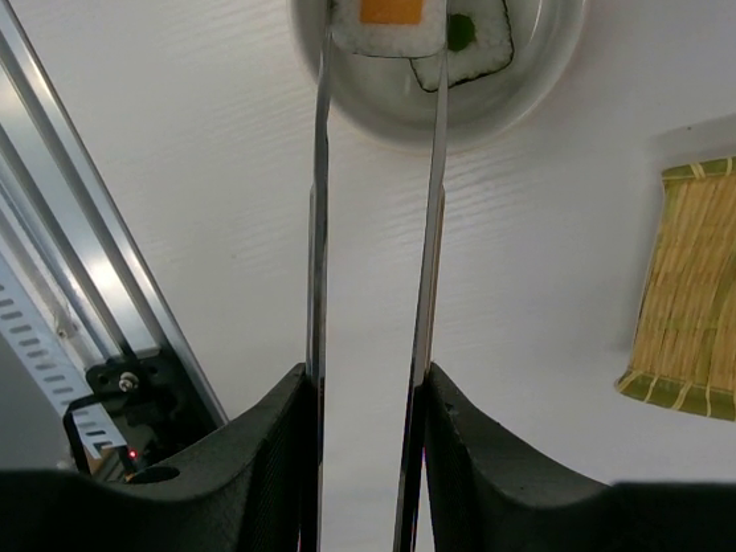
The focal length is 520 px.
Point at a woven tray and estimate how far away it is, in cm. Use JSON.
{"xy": [718, 339], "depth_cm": 27.6}
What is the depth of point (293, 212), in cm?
29.3
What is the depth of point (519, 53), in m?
0.210
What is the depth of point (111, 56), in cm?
26.4
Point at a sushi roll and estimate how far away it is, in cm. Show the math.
Pixel: (383, 17)
Edge pixels: (331, 18), (445, 18)
Size in pixels = 445 − 331 = 114 px
Actual size ≈ 3.8 cm
Depth = focal length × actual size / size in pixels = 520 × 3.8 / 114 = 17.3 cm
